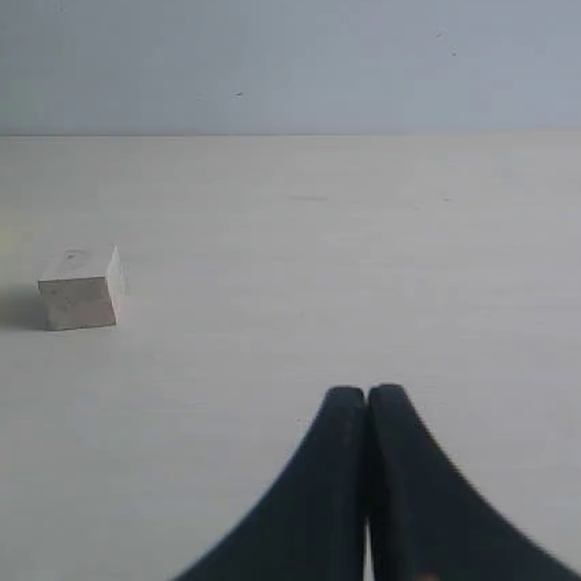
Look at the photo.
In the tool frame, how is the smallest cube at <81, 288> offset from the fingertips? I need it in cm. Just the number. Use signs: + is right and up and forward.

[-17.0, -9.6, 28.5]

